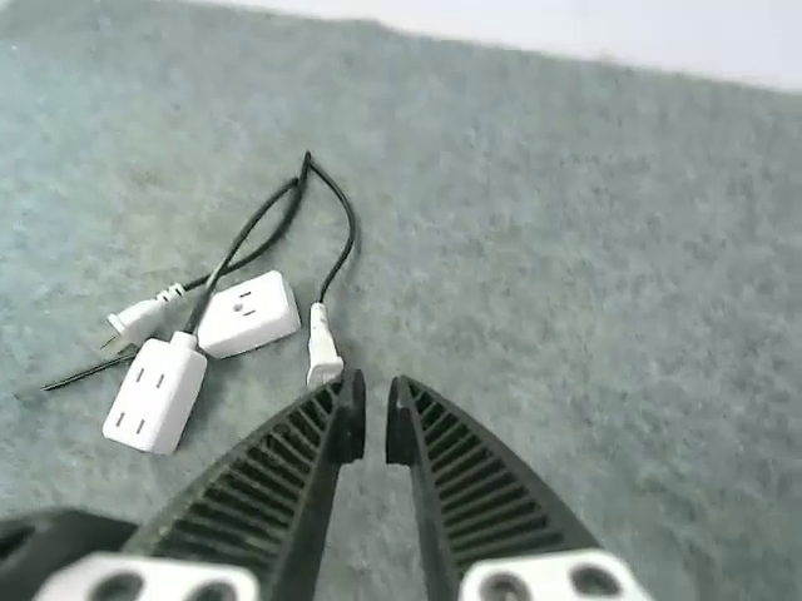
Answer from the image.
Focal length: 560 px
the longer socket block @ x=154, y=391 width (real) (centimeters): 3.3
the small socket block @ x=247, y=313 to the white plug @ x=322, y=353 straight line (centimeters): 4.8
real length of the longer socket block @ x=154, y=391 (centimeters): 5.8
